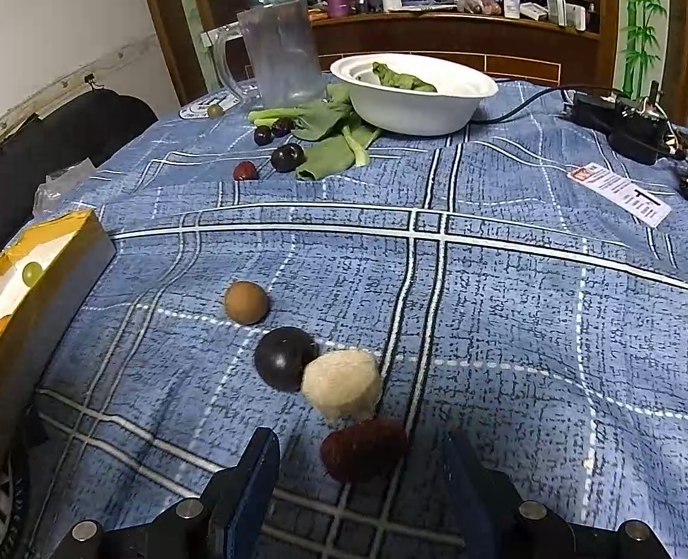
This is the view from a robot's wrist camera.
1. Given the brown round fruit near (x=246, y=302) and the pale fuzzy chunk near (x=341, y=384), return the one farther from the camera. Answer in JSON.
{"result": "brown round fruit"}
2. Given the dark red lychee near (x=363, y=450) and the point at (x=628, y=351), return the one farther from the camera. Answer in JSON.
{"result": "point at (x=628, y=351)"}
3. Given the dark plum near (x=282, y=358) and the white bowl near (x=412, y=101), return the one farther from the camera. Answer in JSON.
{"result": "white bowl"}
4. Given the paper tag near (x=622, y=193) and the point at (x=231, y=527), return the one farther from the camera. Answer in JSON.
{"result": "paper tag near (x=622, y=193)"}
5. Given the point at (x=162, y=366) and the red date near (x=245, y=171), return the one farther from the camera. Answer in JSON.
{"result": "red date near (x=245, y=171)"}
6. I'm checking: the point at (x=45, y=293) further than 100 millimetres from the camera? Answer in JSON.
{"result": true}
